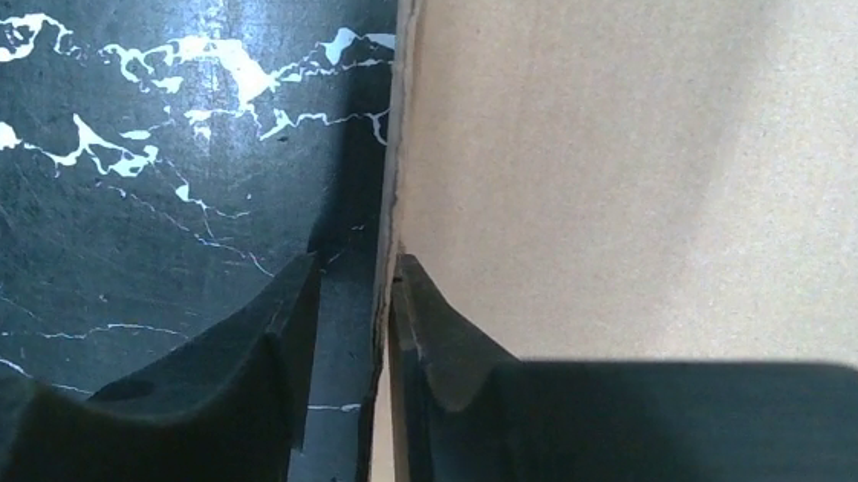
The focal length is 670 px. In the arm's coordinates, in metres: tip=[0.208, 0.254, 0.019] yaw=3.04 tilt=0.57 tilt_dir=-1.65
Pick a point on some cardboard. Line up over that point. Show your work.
Cardboard: pixel (713, 100)
Spot straight below the gripper: (349, 260)
Error right in the picture ≈ 0.078 m
Error up in the picture ≈ 0.038 m
Picture right, in the arm's axes = (cos(yaw), sin(yaw)) = (cos(3.04), sin(3.04)) = (-0.995, 0.101)
Picture up, in the arm's axes = (-sin(yaw), cos(yaw)) = (-0.101, -0.995)
Move = error right × picture right + error up × picture up = 0.078 × (-0.995, 0.101) + 0.038 × (-0.101, -0.995) = (-0.081, -0.030) m
Target = tip + move = (0.208, 0.254) + (-0.081, -0.030) = (0.127, 0.224) m
Length of the move = √((-0.081)² + (-0.030)²) = 0.086 m
Already lined up (within 0.02 m)? 0.086 ≥ 0.02, so no
